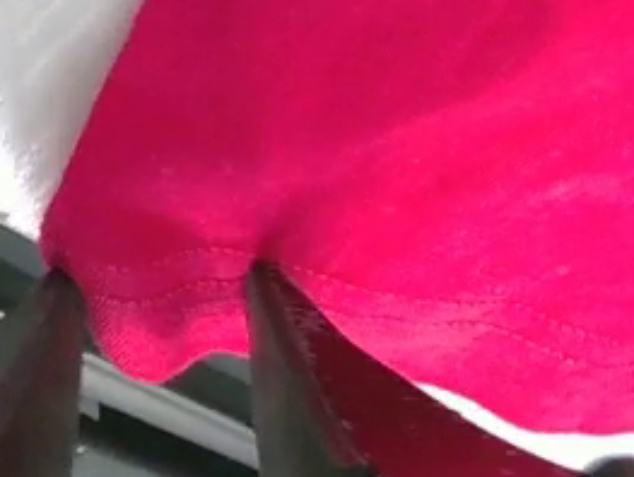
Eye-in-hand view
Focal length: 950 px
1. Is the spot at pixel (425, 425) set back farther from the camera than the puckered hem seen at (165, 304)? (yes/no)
no
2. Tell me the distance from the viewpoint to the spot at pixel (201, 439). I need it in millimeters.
189 mm
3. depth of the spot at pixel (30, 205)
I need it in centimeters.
12.9 cm
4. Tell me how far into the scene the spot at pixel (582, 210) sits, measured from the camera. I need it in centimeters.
14.9 cm
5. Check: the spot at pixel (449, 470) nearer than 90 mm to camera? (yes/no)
yes
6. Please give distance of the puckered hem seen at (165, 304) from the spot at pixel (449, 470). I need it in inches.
3.1 in
